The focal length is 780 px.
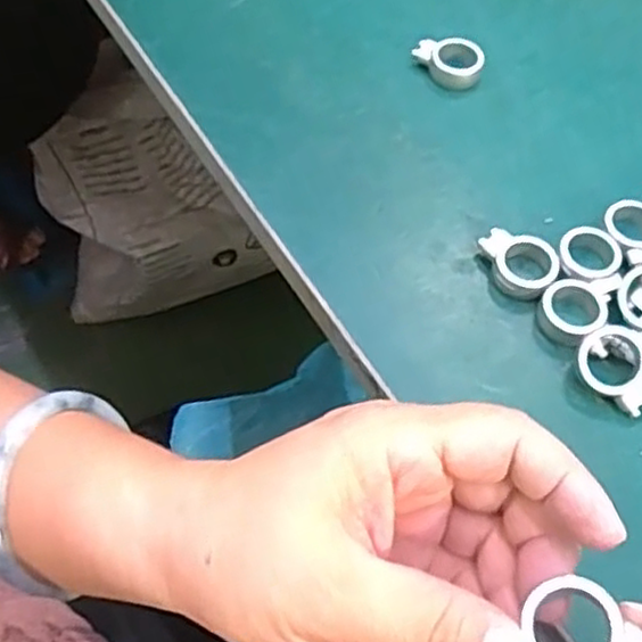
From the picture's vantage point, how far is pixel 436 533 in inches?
9.14

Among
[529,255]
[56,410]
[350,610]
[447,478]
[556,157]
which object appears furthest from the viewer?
[556,157]

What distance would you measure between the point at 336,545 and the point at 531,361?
0.434 ft

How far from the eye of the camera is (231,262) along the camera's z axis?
103.4cm

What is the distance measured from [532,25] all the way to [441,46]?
2.35 inches

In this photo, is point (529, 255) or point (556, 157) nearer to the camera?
point (529, 255)

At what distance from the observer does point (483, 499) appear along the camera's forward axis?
0.729 ft

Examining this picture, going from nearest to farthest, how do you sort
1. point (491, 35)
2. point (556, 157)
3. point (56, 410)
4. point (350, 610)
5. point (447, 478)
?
point (350, 610) → point (447, 478) → point (56, 410) → point (556, 157) → point (491, 35)

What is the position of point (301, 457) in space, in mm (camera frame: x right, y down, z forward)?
(-5, 37, 210)

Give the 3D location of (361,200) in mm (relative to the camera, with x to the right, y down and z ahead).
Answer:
(18, -52, 338)

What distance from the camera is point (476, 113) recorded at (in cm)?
36.8

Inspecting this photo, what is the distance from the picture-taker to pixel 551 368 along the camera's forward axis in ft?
0.973

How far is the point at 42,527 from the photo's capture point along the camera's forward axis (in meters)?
0.237

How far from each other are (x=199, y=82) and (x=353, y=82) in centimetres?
7.4

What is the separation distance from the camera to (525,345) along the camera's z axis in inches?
11.87

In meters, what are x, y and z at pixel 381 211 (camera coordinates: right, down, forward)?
(0.026, -0.047, 0.334)

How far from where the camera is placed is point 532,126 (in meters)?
0.365

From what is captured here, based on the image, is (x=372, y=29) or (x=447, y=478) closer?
(x=447, y=478)

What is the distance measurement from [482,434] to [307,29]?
0.261m

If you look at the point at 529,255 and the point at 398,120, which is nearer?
the point at 529,255

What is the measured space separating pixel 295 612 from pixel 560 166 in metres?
0.242

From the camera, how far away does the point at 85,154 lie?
90.4cm

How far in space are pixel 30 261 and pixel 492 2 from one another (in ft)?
2.563
